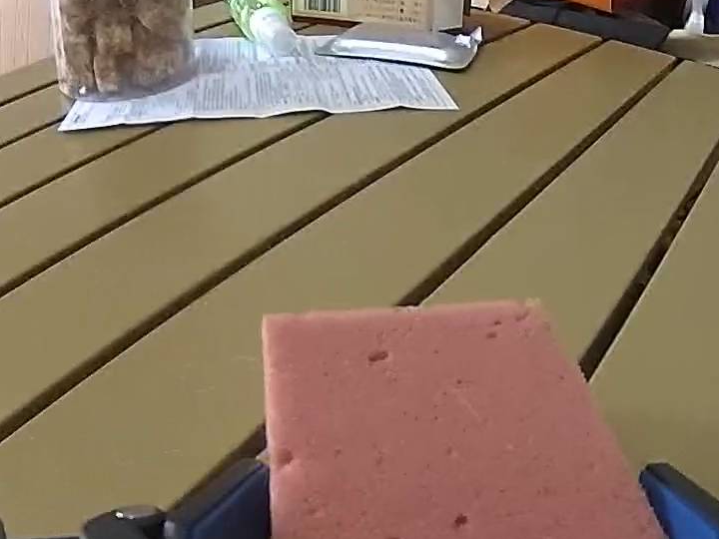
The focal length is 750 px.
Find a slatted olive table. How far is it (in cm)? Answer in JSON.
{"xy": [284, 226], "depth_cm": 27.3}
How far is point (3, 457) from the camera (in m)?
0.166
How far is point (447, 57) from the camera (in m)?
0.442
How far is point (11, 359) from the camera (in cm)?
19.7
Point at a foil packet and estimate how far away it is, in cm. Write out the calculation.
Position in the image: (408, 46)
Endpoints: (329, 43), (477, 51)
Size in pixels = √((477 − 329)² + (51 − 43)²) = 148 px
Real size ≈ 9.4 cm
Distance = focal length × real size / size in pixels = 750 × 9.4 / 148 = 47.6 cm
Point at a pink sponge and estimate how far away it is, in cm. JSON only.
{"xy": [453, 505], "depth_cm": 12.7}
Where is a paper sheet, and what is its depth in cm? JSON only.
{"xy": [264, 91], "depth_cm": 38.5}
